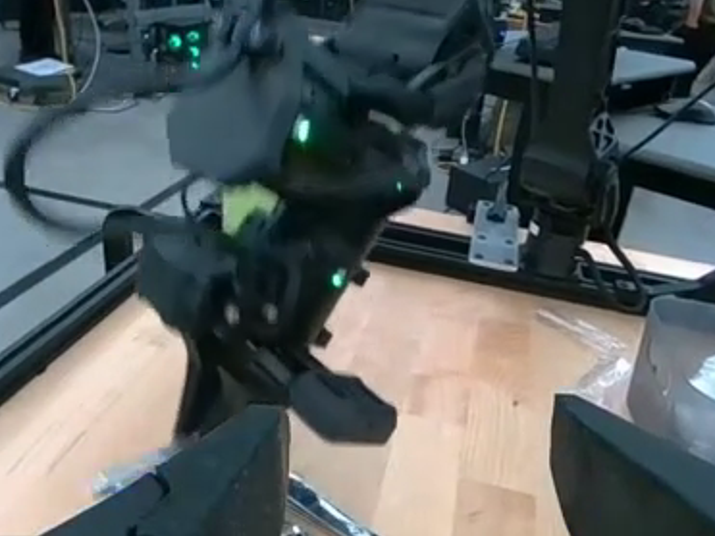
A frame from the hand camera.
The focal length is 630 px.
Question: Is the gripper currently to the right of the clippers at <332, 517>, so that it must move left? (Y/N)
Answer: Y

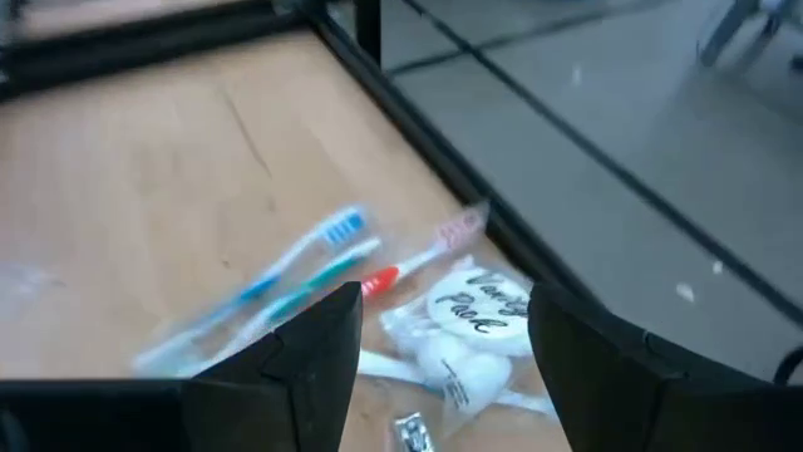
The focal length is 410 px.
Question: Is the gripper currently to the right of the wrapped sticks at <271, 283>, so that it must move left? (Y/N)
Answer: Y

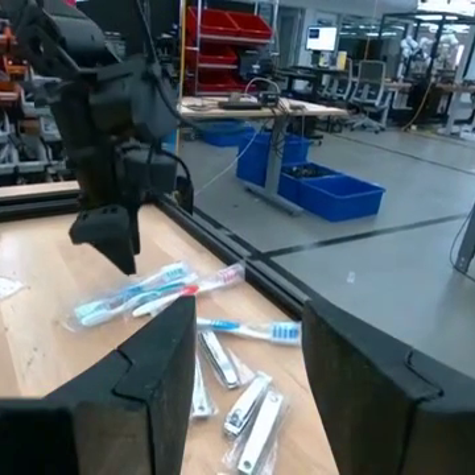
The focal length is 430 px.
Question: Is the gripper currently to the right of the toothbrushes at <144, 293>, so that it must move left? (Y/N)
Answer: Y

